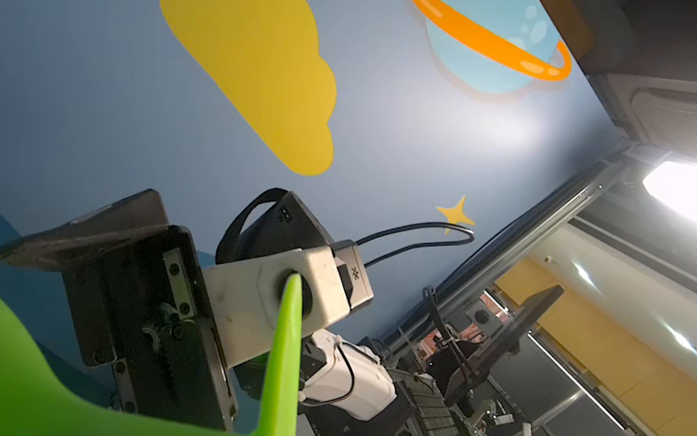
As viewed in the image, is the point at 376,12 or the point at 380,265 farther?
the point at 380,265

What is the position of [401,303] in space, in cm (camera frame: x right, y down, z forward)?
(8.6, 14.8, 87.6)

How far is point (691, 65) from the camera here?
2.542m

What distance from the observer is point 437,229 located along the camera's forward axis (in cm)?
85.1

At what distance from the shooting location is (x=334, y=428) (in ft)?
1.769

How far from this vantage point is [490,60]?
0.770 meters

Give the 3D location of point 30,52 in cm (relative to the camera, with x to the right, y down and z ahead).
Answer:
(-46.1, -22.4, 57.2)

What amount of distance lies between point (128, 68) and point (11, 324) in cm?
61.8

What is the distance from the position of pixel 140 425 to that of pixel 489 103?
2.545 ft

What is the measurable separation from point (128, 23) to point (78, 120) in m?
0.158

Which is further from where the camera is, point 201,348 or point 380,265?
point 380,265

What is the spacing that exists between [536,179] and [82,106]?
0.761 meters

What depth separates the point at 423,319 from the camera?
872 millimetres

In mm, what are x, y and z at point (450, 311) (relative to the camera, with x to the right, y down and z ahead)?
(168, 157, 874)

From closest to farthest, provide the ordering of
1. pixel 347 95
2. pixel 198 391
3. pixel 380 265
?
pixel 198 391
pixel 347 95
pixel 380 265

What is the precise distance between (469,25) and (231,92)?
37.4 cm

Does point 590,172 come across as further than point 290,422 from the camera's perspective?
Yes

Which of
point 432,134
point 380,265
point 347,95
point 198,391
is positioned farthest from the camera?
point 380,265

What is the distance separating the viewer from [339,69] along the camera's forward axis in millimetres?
707

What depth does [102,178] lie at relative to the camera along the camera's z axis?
661mm

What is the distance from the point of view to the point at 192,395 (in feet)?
0.694

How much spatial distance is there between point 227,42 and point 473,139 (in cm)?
42.9

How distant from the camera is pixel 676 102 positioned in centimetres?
262.9
